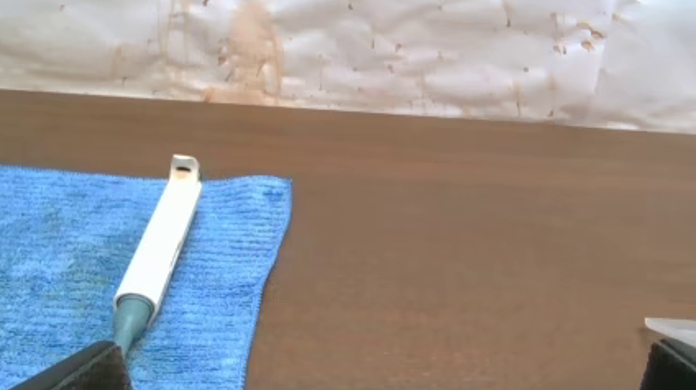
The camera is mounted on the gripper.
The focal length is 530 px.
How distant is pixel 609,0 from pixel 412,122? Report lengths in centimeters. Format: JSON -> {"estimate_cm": 24.9}
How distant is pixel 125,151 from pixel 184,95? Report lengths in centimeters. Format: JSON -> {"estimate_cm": 13.6}
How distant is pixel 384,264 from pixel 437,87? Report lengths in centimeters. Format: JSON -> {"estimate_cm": 29.2}
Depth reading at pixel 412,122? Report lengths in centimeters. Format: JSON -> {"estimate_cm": 60.2}
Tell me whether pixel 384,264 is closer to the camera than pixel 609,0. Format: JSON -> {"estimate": true}
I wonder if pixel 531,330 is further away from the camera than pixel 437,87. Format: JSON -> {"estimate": false}
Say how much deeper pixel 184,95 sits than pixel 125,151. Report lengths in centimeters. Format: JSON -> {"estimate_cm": 11.2}
